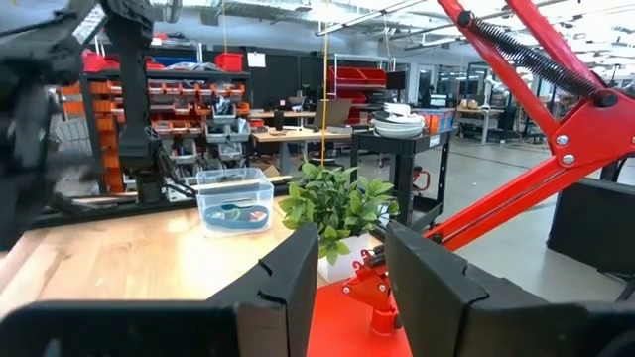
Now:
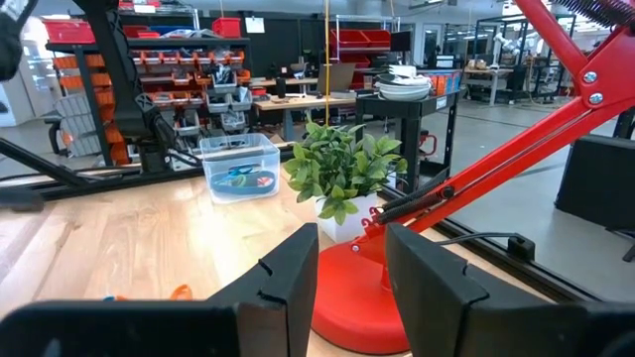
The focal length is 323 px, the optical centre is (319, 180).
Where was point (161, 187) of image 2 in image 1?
[155, 218]
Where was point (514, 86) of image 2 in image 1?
[505, 126]
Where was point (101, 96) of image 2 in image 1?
[101, 122]
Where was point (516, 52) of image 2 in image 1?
[506, 93]
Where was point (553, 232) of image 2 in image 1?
[545, 273]
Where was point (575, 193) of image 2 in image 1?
[566, 234]
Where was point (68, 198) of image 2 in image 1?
[61, 226]
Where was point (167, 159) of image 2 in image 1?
[163, 189]
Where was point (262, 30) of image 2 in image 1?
[263, 64]
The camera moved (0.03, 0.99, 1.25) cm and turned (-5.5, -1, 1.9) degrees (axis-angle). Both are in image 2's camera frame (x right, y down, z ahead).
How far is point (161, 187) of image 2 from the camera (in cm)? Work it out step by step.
Match in image 1: (155, 218)
Lens distortion: small
Without the rotation = (155, 218) rotated by (5.5, 1, -1.9) degrees = (164, 192)
Shift in y = 192 − 187 = 5 px, too small to triangulate
Depth ≈ 63.3 cm
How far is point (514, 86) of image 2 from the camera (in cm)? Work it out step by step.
Match in image 1: (505, 126)
Lens distortion: small
Without the rotation = (505, 126) rotated by (5.5, 1, -1.9) degrees = (514, 86)
Shift in x = 514 − 514 = 0 px, too small to triangulate
Depth ≈ 487.2 cm
